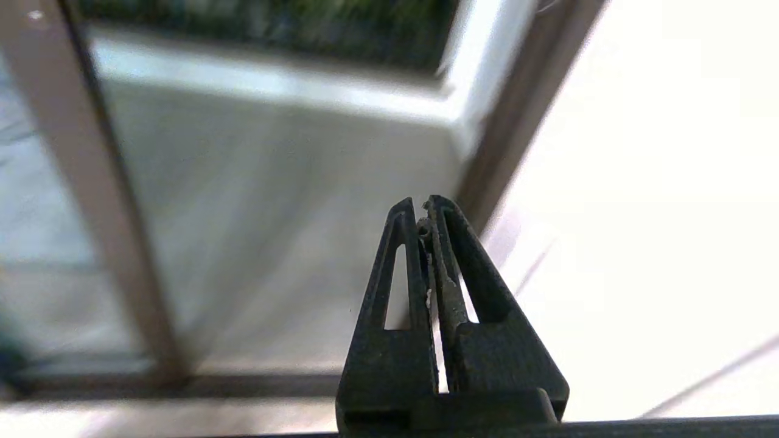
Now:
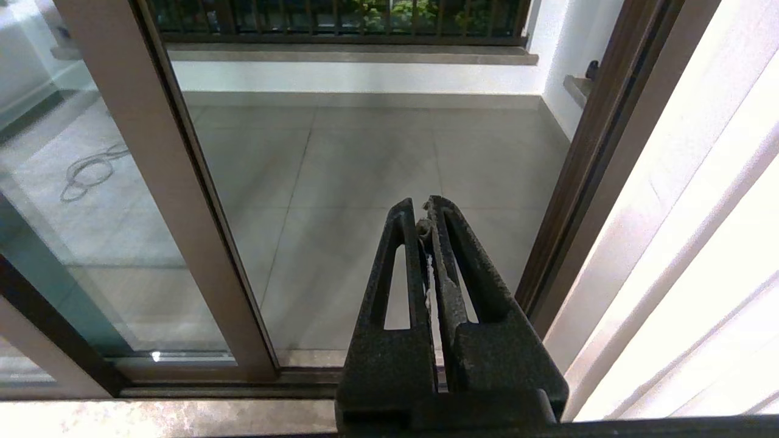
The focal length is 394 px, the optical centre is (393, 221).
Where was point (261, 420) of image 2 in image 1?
[169, 420]
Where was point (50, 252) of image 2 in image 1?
out of view
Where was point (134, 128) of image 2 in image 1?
[75, 187]
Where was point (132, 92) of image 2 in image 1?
[79, 163]
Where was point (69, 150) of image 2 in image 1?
out of view
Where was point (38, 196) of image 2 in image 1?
out of view
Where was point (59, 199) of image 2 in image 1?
out of view
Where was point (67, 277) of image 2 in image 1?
out of view
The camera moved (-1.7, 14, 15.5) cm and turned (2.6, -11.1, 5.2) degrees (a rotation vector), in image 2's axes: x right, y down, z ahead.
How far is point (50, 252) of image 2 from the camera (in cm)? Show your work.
Same point in image 1: out of view, so can't triangulate
Estimated depth ≈ 72.0 cm
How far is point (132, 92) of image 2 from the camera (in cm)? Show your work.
Same point in image 1: (79, 163)
Lens distortion: small
Corrected for the turn = (79, 163) rotated by (-2.6, 11.1, -5.2) degrees = (187, 209)
Disparity in y = 209 - 92 = 117 px
Pixels from centre = 209 - 221 = -12 px
Depth = (focal length · move down - pixels from centre · move ahead) / disparity = (394 · 14 - (-12) · 15.5) / 117 = (5516 - (-186)) / 117 = 5702 / 117 = 48.7 cm
